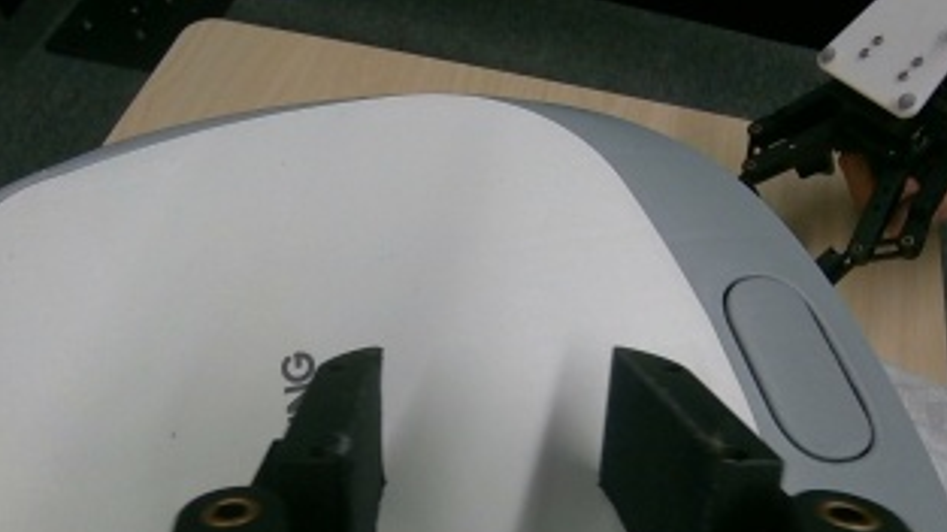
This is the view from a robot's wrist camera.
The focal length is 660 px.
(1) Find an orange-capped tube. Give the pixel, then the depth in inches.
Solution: Orange-capped tube not found.
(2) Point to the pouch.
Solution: Not visible.
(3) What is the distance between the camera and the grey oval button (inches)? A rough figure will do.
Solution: 5
